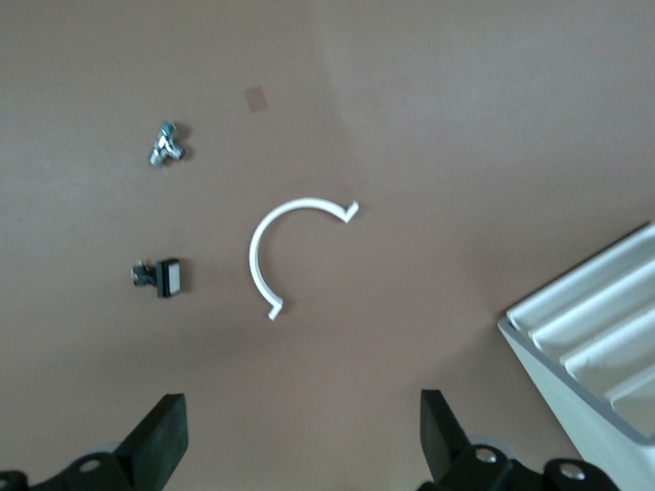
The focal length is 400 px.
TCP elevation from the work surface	395mm.
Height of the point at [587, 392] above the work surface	198mm.
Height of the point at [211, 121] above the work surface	0mm.
